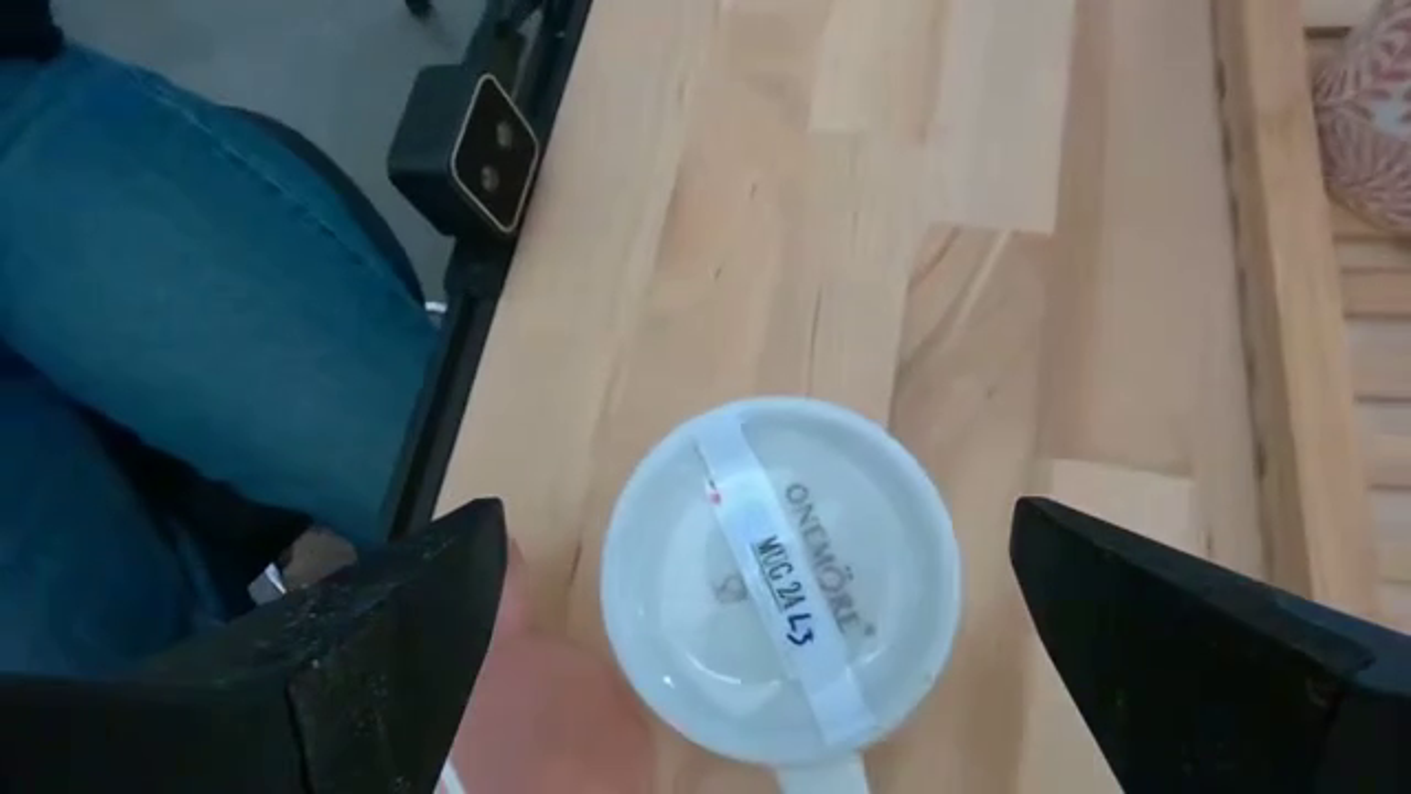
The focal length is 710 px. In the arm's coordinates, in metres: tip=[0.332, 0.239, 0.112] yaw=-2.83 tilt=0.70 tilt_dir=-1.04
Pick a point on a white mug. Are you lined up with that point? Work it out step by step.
White mug: at (785, 578)
Going straight down, the gripper lands at: (778, 538)
Error right in the picture: about 0.001 m
Error up in the picture: about -0.007 m
Picture right, in the arm's axes = (cos(yaw), sin(yaw)) = (cos(-2.83), sin(-2.83)) = (-0.952, -0.307)
Picture up, in the arm's axes = (-sin(yaw), cos(yaw)) = (0.307, -0.952)
Move = error right * picture right + error up * picture up = 0.001 * (-0.952, -0.307) + (-0.007) * (0.307, -0.952) = (-0.003, 0.006) m
Goal = tip + move = (0.332, 0.239) + (-0.003, 0.006) = (0.329, 0.245) m
Length of the move = sqrt((-0.003)^2 + 0.006^2) = 0.007 m
Lined up (within 0.02 m)? 0.007 < 0.02, so yes
